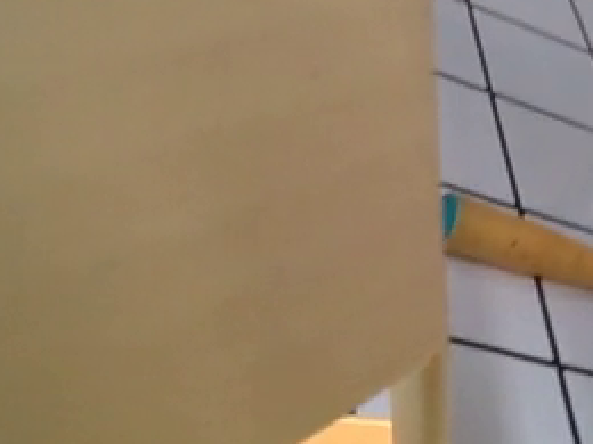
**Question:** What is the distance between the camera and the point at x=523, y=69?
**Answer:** roughly 56 cm

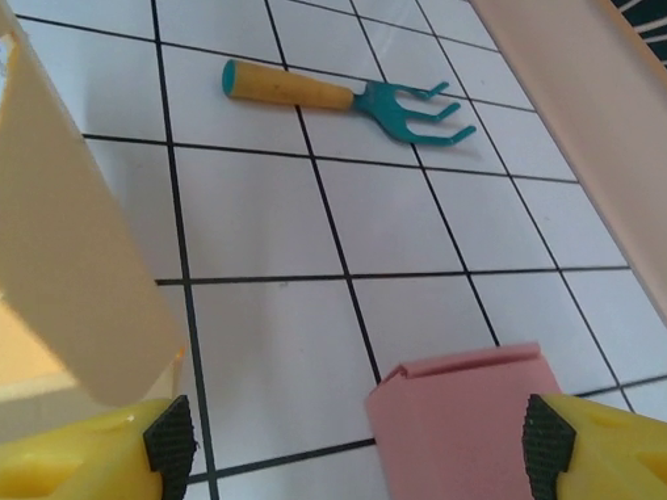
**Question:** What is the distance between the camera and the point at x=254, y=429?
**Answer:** roughly 26 cm

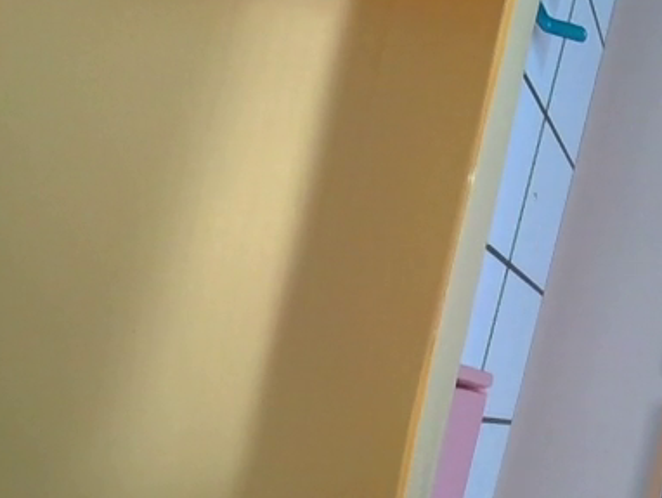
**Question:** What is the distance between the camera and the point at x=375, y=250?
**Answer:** roughly 12 cm

